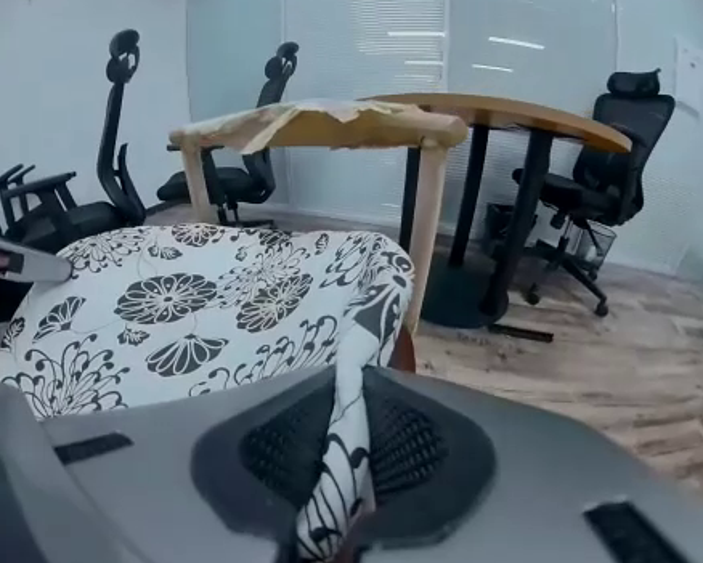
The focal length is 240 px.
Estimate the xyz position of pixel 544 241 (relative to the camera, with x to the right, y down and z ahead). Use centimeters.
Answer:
(122.9, -22.3, 127.5)

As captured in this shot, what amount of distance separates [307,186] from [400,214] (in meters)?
0.739

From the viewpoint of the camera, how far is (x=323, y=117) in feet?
0.766

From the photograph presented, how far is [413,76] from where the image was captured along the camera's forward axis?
108.6cm

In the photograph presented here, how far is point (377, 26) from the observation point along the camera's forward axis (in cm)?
96.3

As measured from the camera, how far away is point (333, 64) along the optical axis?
1.177m

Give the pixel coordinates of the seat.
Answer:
(402, 356)

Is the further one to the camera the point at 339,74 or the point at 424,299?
the point at 339,74

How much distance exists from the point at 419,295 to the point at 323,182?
159.3 cm

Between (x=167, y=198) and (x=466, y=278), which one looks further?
(x=466, y=278)

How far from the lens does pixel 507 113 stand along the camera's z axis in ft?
1.070

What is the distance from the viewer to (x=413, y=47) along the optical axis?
0.985 meters

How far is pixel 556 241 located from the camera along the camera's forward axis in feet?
4.086

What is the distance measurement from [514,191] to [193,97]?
269.9 centimetres

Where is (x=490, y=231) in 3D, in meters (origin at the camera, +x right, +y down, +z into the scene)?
(0.800, -0.271, 1.253)

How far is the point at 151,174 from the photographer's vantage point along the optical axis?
5.421 feet

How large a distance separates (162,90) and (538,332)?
3.039 metres

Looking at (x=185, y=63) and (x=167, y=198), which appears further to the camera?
(x=185, y=63)
